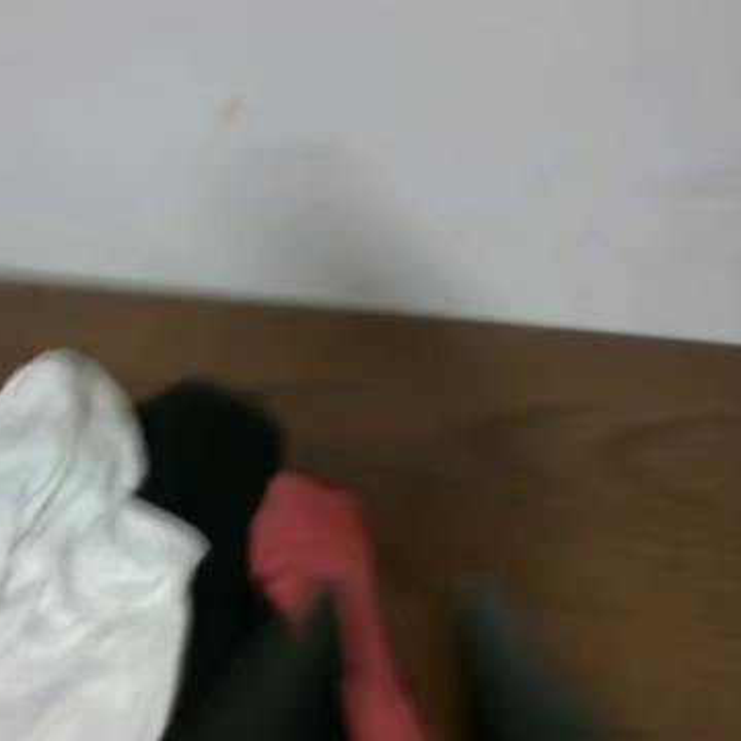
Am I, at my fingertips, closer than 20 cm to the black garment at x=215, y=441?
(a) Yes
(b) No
b
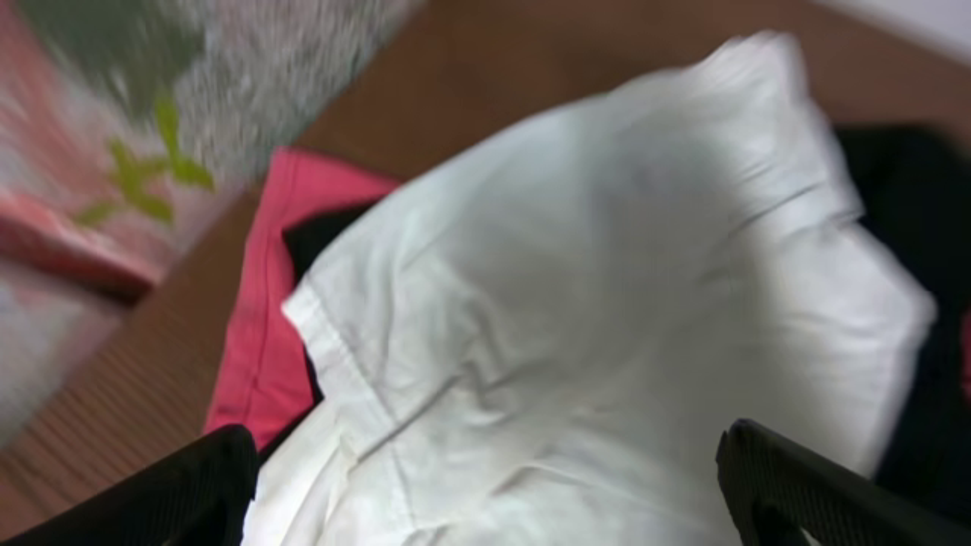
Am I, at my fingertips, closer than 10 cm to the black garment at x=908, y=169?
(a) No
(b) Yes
a
